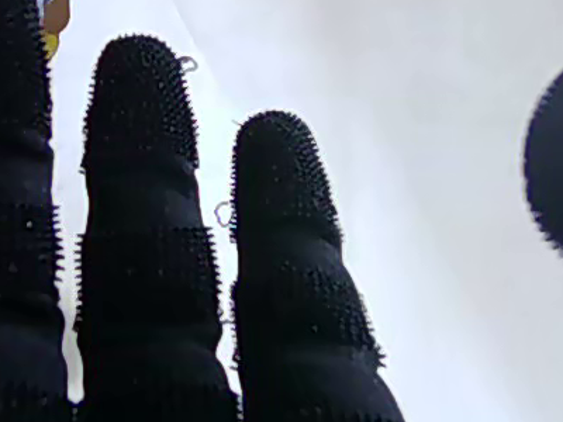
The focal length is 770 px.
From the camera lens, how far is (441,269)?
65.2cm

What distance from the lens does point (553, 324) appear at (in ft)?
2.15

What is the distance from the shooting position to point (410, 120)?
667 millimetres

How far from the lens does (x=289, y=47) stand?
666 millimetres

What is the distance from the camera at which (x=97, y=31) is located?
0.65 metres

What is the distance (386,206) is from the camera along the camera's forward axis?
0.66m

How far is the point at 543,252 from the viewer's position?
2.170 ft

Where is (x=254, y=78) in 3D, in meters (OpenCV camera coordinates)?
(-0.026, -0.116, 0.661)

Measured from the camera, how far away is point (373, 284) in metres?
0.64

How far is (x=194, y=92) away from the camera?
2.148 ft

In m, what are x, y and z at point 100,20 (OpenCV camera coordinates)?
(-0.161, -0.169, 0.655)

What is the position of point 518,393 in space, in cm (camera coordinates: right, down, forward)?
(17.5, 13.5, 64.3)
